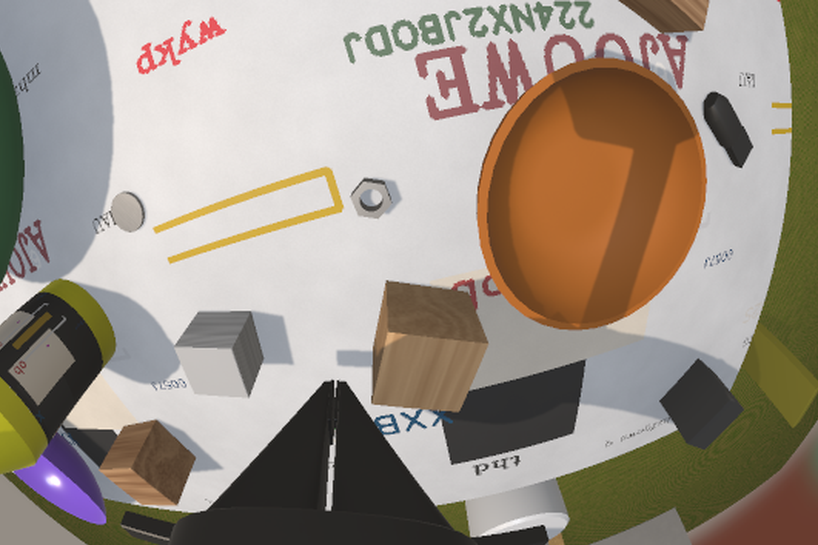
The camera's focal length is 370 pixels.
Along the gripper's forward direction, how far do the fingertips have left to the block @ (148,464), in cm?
Projected onto the approach axis, the distance from the fingertips to the block @ (148,464) comes to 0.7cm.
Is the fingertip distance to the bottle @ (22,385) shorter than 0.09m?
no
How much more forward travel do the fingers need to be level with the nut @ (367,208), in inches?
Depth-wise, along the approach, the nut @ (367,208) lies in front of the fingers by 1.2in.
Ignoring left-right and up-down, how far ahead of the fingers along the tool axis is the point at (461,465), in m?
The along-axis distance from the fingertips to the point at (461,465) works out to 0.031m.
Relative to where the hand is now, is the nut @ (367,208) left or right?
For alignment with the nut @ (367,208), the direction of travel is right.
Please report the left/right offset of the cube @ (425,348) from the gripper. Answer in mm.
The left-right offset of the cube @ (425,348) with respect to the end effector is 32mm right.
